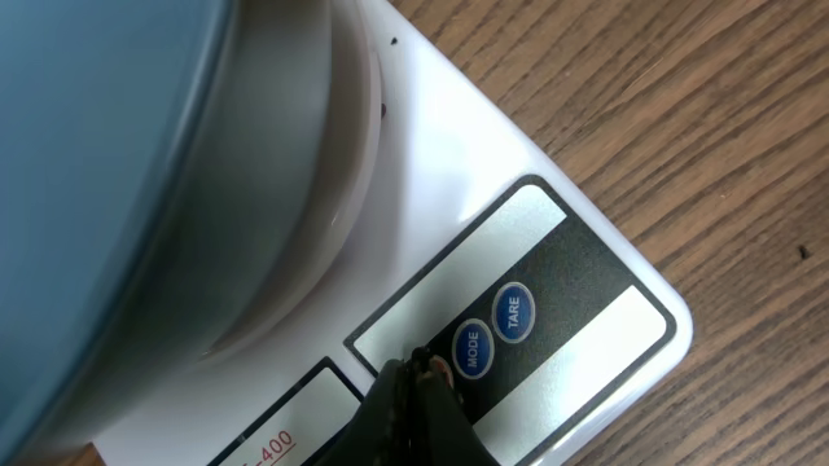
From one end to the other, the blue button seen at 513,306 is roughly 0.6 inches.
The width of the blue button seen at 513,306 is 0.4 inches.
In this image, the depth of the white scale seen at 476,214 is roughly 4.3 inches.
